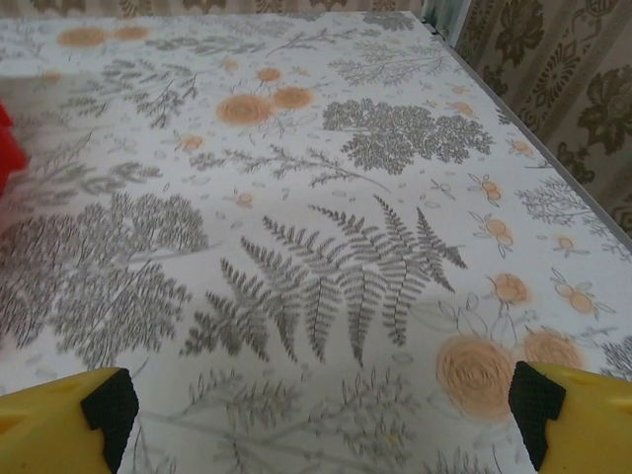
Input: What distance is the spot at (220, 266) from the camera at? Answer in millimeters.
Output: Maybe 206 mm.
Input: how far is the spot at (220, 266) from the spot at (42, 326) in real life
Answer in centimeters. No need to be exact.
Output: They're about 9 cm apart.
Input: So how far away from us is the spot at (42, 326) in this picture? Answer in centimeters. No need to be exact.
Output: Roughly 18 cm.
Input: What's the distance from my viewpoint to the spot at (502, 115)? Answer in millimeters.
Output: I'd estimate 320 mm.
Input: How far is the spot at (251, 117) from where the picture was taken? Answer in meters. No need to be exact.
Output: 0.29 m from the camera.
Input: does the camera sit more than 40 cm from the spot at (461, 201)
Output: No
